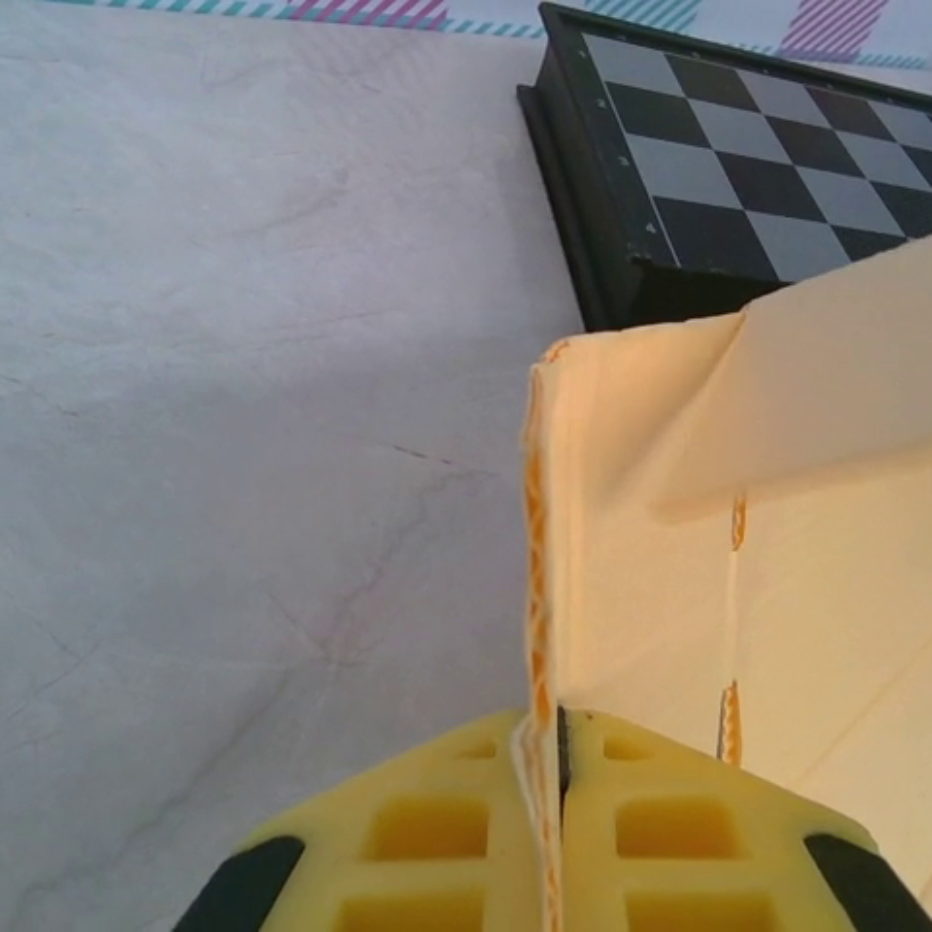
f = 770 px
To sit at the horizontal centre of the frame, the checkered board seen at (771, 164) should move left.
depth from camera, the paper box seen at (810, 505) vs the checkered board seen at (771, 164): closer
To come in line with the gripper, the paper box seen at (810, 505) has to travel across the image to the left.
